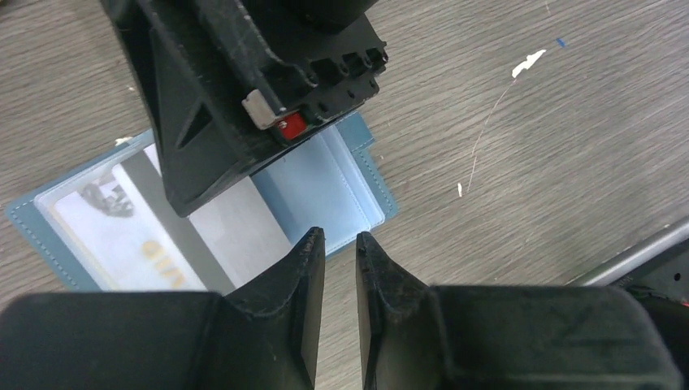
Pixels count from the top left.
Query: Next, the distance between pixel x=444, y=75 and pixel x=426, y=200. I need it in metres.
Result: 0.073 metres.
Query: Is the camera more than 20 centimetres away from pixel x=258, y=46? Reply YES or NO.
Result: NO.
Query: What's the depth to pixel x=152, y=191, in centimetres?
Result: 16.2 centimetres.
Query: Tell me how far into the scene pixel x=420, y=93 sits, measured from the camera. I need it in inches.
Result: 7.9 inches.
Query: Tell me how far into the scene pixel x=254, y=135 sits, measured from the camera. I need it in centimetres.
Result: 9.7 centimetres.
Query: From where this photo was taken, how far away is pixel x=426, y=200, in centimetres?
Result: 21.0 centimetres.
